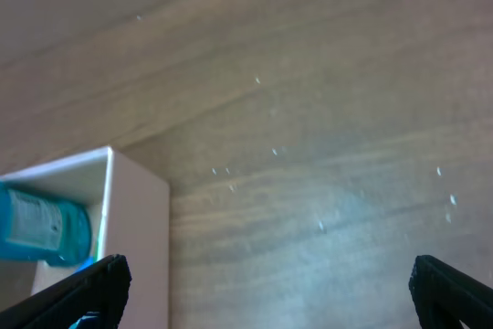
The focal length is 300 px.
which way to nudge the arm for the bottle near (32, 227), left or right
Hmm, left.

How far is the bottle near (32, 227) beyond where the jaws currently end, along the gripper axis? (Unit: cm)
The bottle near (32, 227): 16.9 cm.

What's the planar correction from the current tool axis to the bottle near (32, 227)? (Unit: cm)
It's 23.7 cm left and 11.0 cm down in the gripper's frame.

